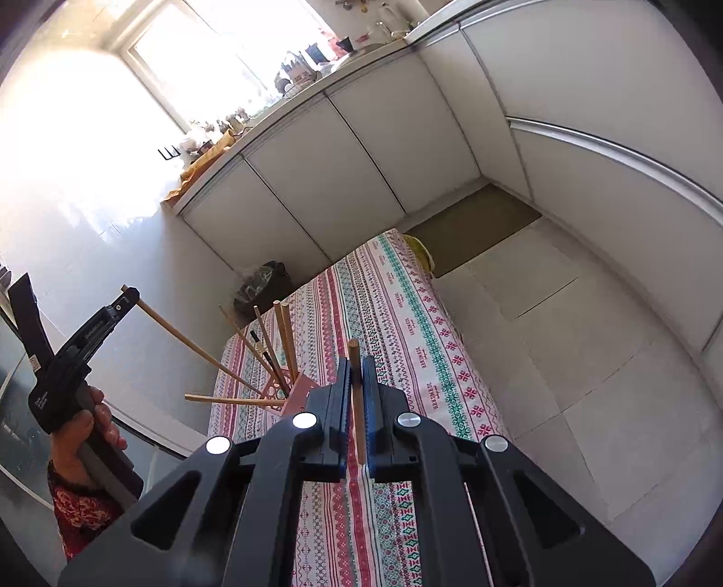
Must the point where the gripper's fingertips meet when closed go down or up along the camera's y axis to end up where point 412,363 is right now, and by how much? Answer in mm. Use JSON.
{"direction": "down", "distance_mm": 59}

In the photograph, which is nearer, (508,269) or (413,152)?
(508,269)

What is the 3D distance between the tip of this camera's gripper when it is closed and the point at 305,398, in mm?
281

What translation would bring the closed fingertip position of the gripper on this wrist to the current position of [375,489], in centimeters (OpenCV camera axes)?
(2.2, 20.7, 16.6)

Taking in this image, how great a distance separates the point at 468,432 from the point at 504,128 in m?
0.826

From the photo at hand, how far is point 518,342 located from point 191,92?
6.826 feet

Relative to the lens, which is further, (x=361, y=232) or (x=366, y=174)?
(x=361, y=232)

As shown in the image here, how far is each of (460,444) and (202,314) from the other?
3.373 ft

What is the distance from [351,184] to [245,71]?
110.8 centimetres

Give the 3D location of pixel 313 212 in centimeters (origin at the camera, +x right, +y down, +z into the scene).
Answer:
(-18.0, -35.5, 110.5)

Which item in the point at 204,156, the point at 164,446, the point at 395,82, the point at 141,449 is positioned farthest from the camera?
the point at 204,156

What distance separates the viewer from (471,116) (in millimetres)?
777

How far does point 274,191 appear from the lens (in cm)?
102.6

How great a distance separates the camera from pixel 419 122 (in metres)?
0.910

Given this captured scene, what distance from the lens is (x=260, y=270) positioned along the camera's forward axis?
1.162 metres

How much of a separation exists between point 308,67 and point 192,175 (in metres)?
0.838

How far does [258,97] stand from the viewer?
1.228 meters

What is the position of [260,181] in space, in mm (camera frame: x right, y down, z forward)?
(-383, -464, 991)

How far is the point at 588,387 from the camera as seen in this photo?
17.07 inches

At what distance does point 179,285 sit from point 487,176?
4.289 feet

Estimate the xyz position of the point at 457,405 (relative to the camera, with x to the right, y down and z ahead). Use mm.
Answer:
(126, 133, 314)

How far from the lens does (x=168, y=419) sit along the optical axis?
0.484 meters

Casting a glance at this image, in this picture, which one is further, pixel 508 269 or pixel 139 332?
pixel 508 269

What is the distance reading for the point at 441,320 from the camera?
1.412ft

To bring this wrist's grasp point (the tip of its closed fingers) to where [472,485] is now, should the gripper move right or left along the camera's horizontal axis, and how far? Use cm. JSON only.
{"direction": "right", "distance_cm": 3.2}

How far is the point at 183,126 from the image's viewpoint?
1250mm

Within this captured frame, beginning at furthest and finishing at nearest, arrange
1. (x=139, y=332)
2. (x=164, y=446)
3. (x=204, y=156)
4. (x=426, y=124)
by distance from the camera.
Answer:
(x=204, y=156)
(x=426, y=124)
(x=139, y=332)
(x=164, y=446)
